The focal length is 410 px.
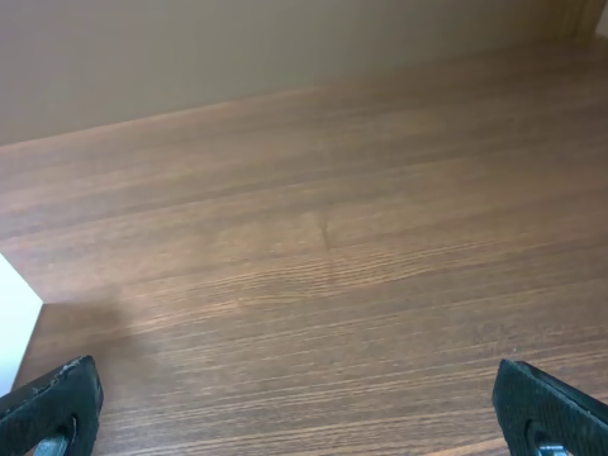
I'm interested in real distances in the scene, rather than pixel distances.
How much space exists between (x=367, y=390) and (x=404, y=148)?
0.27 meters

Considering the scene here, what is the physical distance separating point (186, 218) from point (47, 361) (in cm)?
16.3

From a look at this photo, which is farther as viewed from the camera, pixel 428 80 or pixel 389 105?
pixel 428 80

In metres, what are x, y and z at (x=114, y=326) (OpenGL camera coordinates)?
(-0.142, -0.074, -0.309)

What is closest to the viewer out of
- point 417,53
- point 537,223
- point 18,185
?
point 537,223

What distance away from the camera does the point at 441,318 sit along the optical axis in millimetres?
277

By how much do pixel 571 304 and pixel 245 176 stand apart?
31.1 cm

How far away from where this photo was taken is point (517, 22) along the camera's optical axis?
0.58 metres

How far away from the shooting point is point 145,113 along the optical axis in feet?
1.92

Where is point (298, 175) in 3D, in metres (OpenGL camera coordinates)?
(-0.006, 0.054, -0.426)

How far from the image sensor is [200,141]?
511 mm

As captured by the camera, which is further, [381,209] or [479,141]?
[479,141]

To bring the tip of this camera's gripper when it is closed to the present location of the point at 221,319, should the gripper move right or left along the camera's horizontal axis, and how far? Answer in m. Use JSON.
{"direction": "left", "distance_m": 0.061}

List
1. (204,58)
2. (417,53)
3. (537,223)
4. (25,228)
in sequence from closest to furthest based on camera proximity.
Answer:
(537,223) → (25,228) → (204,58) → (417,53)

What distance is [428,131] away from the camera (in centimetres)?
46.0

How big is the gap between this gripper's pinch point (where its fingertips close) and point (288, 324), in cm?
19.8

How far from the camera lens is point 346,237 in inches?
13.69

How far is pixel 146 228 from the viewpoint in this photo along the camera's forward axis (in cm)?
39.3

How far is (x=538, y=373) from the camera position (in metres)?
0.08

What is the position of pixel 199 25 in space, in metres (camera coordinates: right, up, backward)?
(-0.133, 0.258, -0.523)

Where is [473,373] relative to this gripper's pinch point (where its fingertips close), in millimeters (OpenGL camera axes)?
(101, -53, -150)

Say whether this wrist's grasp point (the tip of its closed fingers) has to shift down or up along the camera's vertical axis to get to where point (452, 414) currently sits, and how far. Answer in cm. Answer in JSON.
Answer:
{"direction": "down", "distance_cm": 7.1}

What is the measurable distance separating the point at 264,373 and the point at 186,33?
449 millimetres

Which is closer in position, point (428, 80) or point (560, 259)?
point (560, 259)

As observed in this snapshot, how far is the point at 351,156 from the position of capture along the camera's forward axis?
0.44m

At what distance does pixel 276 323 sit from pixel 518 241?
0.20 m
